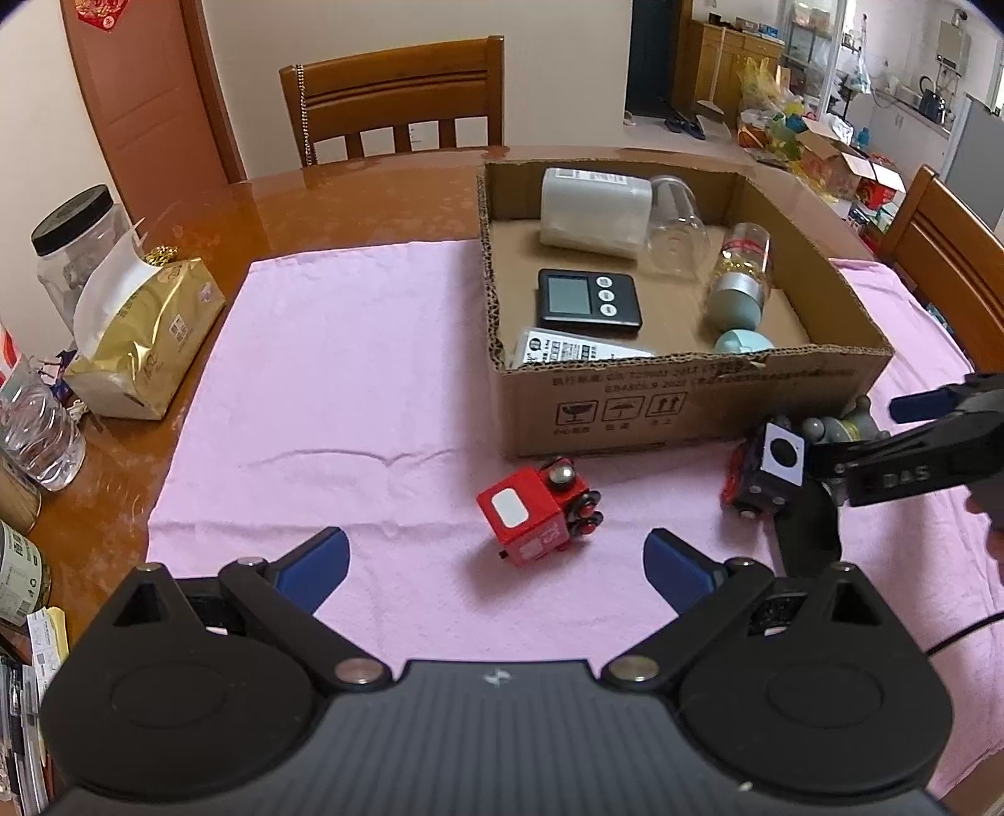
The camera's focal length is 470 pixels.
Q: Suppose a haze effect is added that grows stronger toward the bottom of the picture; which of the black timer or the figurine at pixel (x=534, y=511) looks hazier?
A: the figurine
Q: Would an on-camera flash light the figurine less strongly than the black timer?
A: no
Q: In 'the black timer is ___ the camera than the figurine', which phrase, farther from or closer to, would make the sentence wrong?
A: closer to
